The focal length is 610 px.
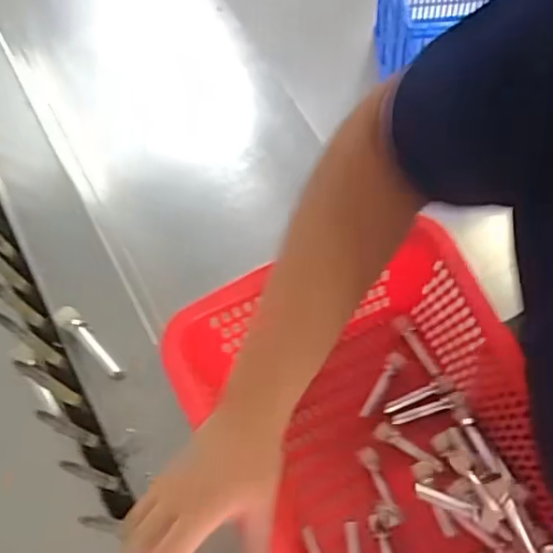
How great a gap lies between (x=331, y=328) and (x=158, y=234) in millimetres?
513

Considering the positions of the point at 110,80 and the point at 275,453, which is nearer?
the point at 275,453

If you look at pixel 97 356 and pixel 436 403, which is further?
pixel 436 403

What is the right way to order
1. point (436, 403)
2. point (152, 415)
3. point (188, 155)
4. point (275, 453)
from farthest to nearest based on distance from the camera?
1. point (188, 155)
2. point (436, 403)
3. point (152, 415)
4. point (275, 453)

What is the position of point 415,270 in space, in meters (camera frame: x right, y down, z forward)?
(0.177, -0.006, 0.761)

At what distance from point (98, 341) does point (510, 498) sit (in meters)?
0.494

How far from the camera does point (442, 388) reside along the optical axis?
2.505 feet

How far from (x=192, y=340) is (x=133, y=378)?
7.5 cm

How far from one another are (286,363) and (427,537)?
1.236ft

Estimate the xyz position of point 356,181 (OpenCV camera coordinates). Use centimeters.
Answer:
(6.1, -7.0, 46.6)

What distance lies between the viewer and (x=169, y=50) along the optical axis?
107.5 cm

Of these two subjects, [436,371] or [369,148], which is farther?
[436,371]

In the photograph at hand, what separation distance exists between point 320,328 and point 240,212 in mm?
500

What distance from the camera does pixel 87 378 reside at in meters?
0.672

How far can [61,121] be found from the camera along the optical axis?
1034 millimetres

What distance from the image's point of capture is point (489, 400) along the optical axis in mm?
693

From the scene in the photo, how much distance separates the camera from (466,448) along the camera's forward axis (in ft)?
2.363

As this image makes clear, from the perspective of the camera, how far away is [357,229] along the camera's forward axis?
476 mm

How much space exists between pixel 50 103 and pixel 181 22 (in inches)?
9.89

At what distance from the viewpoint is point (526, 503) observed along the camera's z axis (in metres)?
0.672

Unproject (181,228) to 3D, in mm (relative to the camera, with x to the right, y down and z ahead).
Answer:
(-136, -67, 936)

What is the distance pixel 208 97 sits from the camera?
1022 mm

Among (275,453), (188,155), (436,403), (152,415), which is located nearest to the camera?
(275,453)
